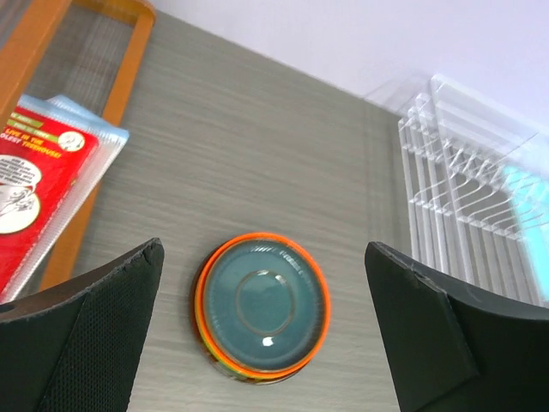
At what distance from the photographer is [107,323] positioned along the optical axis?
98 millimetres

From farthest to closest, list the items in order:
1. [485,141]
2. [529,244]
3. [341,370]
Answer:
[485,141], [529,244], [341,370]

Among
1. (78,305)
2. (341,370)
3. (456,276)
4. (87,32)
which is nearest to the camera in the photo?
(78,305)

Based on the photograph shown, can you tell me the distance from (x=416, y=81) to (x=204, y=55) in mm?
362

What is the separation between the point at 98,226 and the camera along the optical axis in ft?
1.15

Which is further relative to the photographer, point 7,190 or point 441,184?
point 441,184

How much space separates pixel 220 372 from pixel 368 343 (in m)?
0.19

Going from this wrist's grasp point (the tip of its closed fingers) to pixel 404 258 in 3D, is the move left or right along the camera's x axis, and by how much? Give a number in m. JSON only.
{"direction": "right", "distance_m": 0.050}

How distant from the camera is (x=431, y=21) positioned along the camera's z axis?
49.1cm

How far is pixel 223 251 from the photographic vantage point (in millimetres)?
359

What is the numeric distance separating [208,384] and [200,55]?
0.45 m

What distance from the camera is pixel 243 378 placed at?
1.064 ft

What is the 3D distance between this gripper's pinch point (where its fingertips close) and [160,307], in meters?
0.24

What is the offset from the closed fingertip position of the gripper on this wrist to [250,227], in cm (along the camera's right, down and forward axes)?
(-2.7, 0.7, 27.1)

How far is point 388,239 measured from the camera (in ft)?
1.65

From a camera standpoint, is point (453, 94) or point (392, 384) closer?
point (392, 384)

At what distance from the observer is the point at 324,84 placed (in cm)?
59.8

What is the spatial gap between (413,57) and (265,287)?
44.3cm

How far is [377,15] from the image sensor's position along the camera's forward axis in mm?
491

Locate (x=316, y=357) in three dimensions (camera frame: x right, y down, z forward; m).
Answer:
(0.046, 0.170, 0.382)

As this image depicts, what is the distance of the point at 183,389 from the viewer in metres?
0.32

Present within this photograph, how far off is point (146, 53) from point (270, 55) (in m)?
0.20

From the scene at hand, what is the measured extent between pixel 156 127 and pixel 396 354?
39.7cm

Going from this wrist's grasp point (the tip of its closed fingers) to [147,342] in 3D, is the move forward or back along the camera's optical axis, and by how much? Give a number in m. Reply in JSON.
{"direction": "forward", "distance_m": 0.174}

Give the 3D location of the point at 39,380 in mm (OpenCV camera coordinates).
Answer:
(-49, 36, 70)

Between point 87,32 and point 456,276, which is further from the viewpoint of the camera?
point 456,276

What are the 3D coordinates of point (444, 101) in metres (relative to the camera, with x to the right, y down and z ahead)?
(0.312, -0.195, 0.615)
